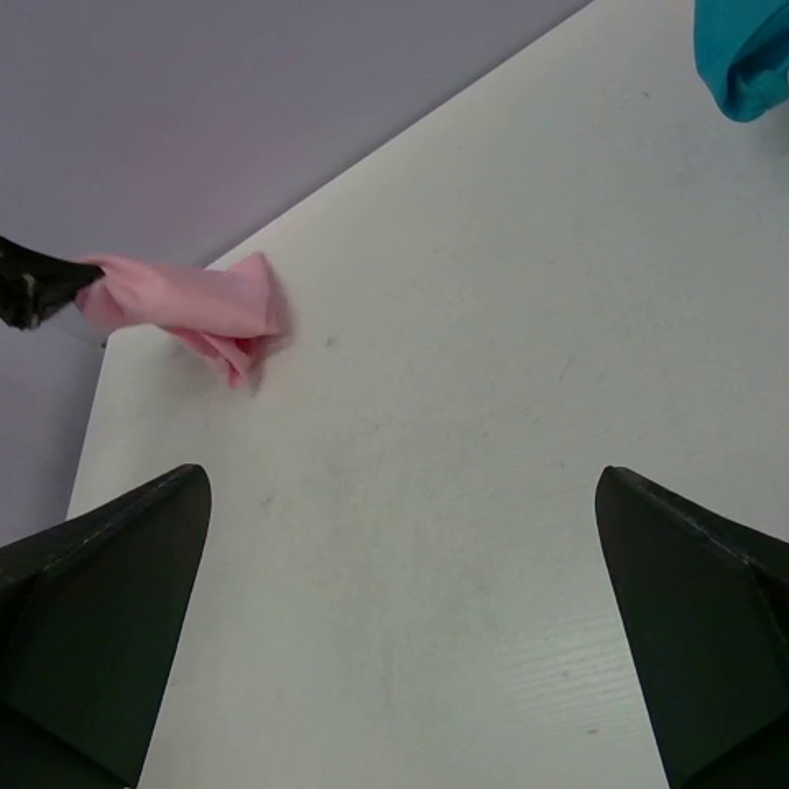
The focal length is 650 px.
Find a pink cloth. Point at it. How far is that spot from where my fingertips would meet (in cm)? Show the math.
Where the fingertips would meet: at (389, 474), depth ≈ 14.9 cm
Pink cloth: at (221, 313), depth ≈ 69.1 cm
Forward = object depth - fingertip depth = 69.1 - 14.9 = 54.2 cm
Right of the fingertips ≈ -19.1 cm
Down from the fingertips ≈ -10.3 cm
Distance = √(forward² + right² + down²) = √(54.2² + (-19.1)² + (-10.3)²) = 58.4 cm
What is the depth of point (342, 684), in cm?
48.0
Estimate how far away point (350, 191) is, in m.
0.772
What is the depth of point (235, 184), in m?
0.822
